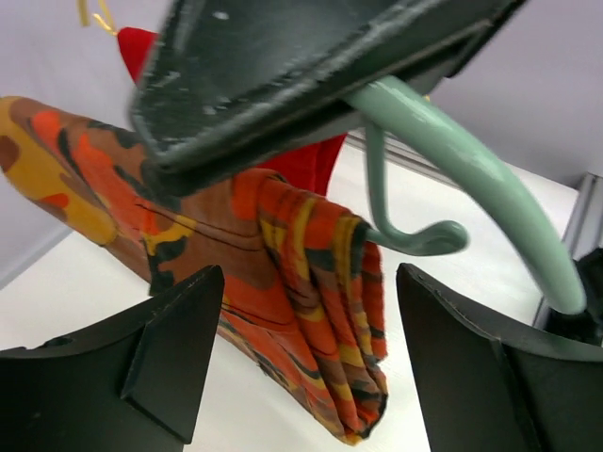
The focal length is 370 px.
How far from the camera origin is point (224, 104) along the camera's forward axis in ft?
0.201

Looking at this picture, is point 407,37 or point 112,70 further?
point 112,70

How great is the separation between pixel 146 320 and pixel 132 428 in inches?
0.92

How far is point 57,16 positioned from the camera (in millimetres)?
506

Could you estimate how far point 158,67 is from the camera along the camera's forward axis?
62 millimetres

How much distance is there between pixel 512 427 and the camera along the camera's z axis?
6.6 cm

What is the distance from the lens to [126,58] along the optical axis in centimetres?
42.7

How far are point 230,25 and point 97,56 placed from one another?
25.36 inches

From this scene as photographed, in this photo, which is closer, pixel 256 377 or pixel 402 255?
pixel 256 377

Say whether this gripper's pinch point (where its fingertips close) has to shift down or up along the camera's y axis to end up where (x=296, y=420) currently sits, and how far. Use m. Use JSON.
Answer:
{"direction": "down", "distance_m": 0.226}

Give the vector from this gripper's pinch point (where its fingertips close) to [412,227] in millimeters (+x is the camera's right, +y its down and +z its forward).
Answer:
(180, -18, 478)

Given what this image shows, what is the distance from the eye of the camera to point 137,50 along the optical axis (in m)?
0.409

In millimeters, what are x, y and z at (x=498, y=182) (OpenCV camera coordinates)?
(39, -9, 74)

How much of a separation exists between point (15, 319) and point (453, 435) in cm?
67.2

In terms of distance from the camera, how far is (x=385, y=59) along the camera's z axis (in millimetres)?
69

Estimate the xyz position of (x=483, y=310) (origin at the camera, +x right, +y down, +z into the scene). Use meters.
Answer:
(0.046, 0.022, 0.095)

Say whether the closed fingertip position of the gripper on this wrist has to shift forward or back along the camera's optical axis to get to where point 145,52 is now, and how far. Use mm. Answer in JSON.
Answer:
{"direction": "forward", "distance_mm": 253}

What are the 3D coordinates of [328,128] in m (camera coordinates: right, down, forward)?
(0.005, -0.023, 0.086)

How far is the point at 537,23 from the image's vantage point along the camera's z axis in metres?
0.556

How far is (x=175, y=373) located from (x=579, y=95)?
738 mm

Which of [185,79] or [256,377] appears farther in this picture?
[256,377]

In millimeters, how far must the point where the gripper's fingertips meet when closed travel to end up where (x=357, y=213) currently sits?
507

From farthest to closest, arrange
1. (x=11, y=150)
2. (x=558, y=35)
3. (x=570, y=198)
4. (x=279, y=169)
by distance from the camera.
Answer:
(x=570, y=198) > (x=558, y=35) > (x=279, y=169) > (x=11, y=150)

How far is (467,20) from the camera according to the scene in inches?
2.82

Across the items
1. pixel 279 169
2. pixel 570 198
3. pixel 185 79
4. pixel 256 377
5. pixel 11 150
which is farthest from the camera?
pixel 570 198

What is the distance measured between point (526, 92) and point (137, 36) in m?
0.619

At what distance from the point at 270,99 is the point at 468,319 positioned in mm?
68
